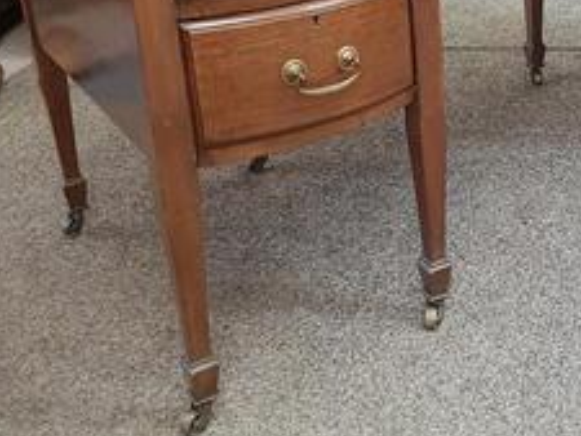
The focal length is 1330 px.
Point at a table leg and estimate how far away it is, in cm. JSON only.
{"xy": [187, 277], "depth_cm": 153.6}
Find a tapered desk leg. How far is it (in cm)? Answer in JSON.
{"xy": [422, 21], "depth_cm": 161.1}
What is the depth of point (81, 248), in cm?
195.4
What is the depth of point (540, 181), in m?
2.097
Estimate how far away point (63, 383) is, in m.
1.662
